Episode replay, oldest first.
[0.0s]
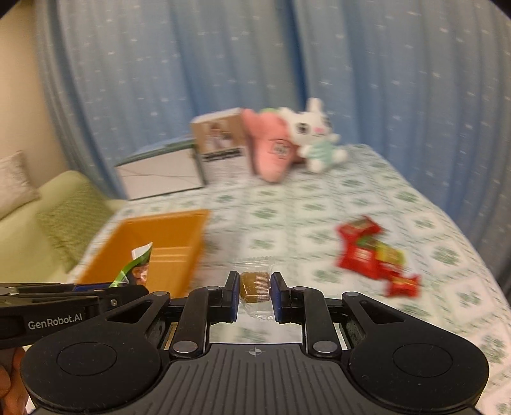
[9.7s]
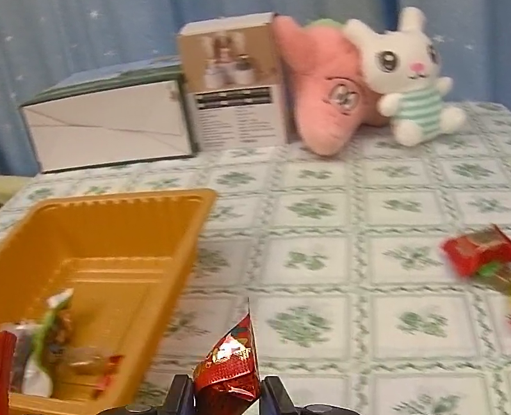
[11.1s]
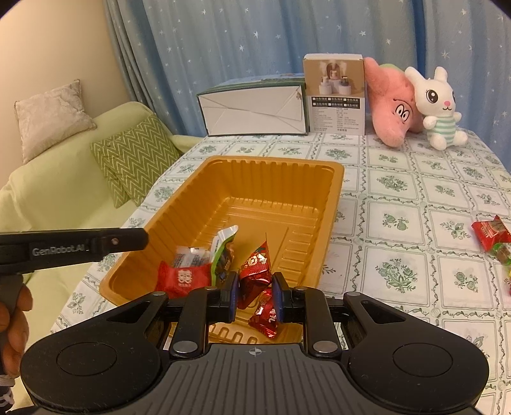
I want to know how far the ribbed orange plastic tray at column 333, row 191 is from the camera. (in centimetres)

26.5

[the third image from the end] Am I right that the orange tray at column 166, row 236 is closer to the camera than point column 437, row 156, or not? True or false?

true

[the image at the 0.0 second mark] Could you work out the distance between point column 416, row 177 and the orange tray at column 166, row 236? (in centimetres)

88.6

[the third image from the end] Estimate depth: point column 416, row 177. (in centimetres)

76.6

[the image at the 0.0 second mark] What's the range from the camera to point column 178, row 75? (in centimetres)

81.6

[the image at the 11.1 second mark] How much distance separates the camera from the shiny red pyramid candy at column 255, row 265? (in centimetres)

14.2

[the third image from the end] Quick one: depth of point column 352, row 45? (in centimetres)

55.8

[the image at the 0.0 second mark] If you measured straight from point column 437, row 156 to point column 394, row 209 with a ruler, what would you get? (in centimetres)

52.9

